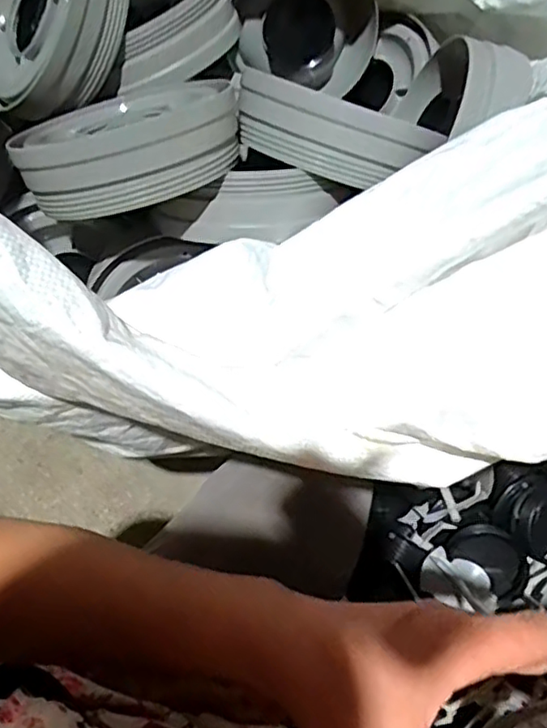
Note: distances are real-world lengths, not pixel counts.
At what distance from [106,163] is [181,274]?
0.093 m

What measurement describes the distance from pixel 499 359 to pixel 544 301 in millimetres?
49

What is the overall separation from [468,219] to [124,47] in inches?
11.99

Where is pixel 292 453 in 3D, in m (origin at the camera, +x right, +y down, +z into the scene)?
(0.010, 0.048, 0.344)

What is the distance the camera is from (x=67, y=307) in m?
0.303

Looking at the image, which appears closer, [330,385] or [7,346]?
[7,346]

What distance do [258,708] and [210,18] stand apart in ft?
1.782

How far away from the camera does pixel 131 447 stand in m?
0.547

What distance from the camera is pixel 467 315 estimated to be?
1.296ft

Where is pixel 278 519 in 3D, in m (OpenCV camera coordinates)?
(0.003, 0.122, 0.503)

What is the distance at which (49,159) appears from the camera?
39.5cm

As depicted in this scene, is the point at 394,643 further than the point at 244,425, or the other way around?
the point at 244,425

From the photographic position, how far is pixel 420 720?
0.258 metres

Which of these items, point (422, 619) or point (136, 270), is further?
point (136, 270)

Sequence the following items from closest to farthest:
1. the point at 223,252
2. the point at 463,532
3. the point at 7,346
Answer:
1. the point at 7,346
2. the point at 223,252
3. the point at 463,532

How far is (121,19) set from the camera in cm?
47.1

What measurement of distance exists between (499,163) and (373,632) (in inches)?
10.88

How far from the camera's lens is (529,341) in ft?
1.249

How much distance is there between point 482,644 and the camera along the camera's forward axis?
0.261 metres

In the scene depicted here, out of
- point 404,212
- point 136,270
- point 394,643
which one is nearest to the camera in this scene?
point 394,643

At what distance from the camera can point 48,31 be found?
46.2cm

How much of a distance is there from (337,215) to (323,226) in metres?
0.011

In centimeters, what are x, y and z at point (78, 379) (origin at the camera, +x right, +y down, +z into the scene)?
(-10.4, 0.8, 33.4)
